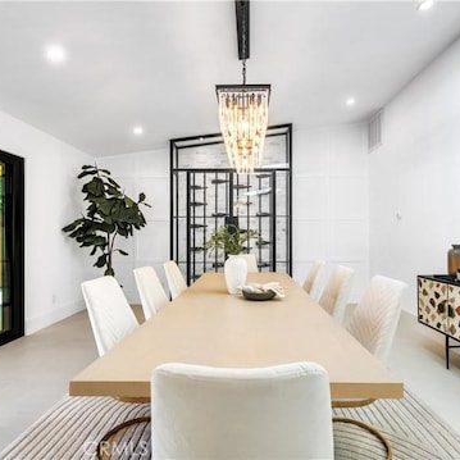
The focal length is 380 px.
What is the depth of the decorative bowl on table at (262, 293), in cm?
244.5
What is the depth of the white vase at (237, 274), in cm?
276.0
